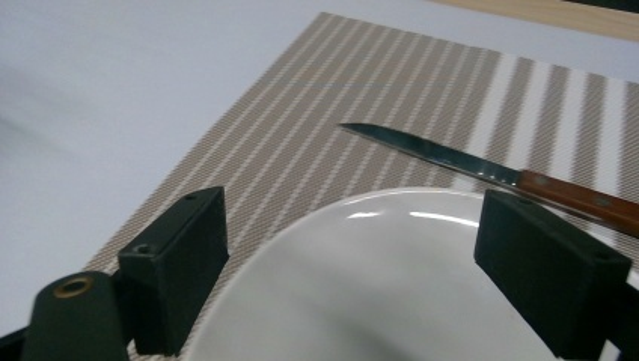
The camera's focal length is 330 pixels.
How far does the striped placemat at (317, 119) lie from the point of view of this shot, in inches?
8.4 in.

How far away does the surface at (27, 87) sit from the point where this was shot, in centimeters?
25.1 cm.

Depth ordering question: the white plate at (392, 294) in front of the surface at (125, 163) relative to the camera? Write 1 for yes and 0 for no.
1

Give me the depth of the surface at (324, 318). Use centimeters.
14.5 cm.

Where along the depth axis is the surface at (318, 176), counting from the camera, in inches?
7.5 in.

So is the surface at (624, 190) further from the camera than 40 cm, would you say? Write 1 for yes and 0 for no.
0

